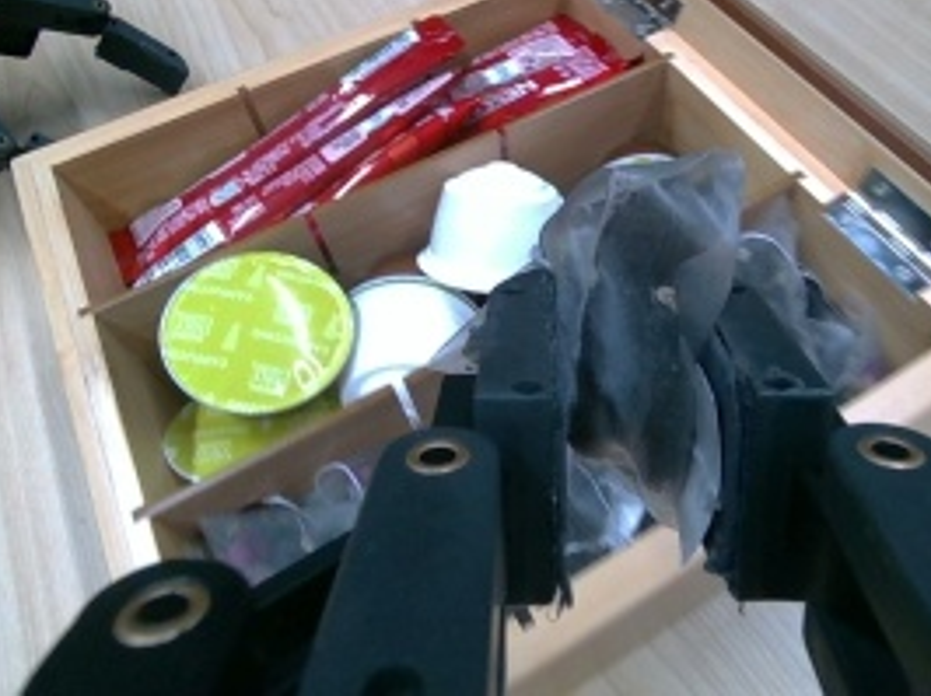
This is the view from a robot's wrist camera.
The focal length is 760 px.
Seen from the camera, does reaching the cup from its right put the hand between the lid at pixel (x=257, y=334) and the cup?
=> no
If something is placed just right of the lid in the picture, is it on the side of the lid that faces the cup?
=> yes
